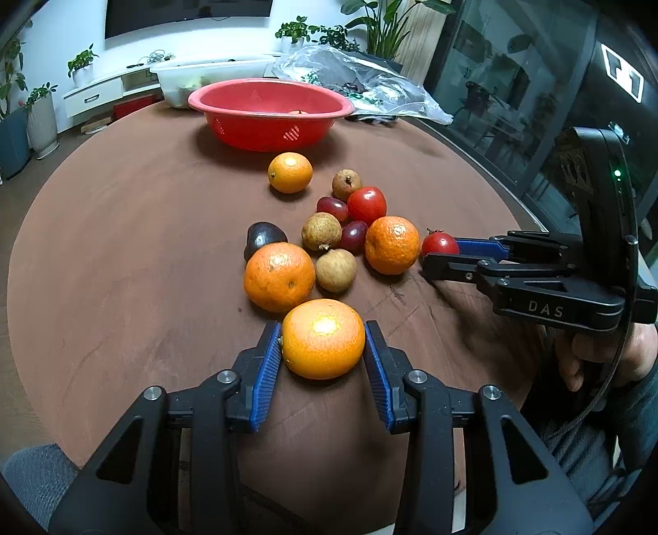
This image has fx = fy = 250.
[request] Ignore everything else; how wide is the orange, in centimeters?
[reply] 4
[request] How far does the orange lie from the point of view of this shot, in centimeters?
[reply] 10
